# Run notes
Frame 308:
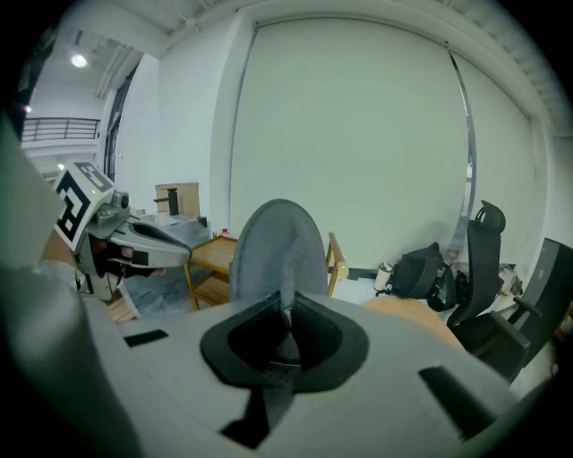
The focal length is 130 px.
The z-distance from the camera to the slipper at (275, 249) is 0.13 meters.
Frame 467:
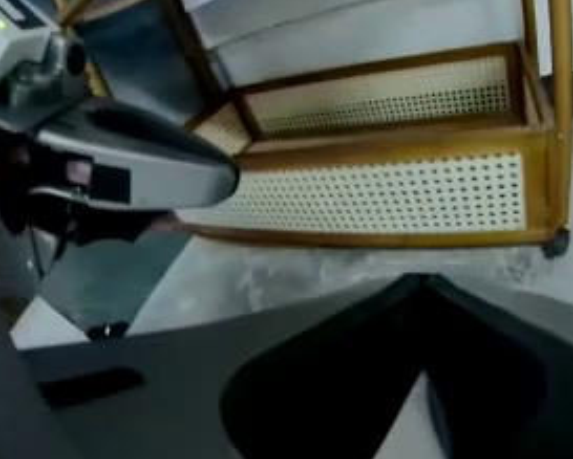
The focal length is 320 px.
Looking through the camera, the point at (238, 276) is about 0.59 meters away.
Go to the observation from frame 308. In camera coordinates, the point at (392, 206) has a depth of 0.70 meters.
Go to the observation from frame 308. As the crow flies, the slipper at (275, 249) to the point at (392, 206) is 0.88 meters.
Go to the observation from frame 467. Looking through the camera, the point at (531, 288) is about 0.30 meters away.
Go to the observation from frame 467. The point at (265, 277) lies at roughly 0.55 meters from the camera.
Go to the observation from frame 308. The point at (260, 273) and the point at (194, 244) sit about 0.72 meters from each other.
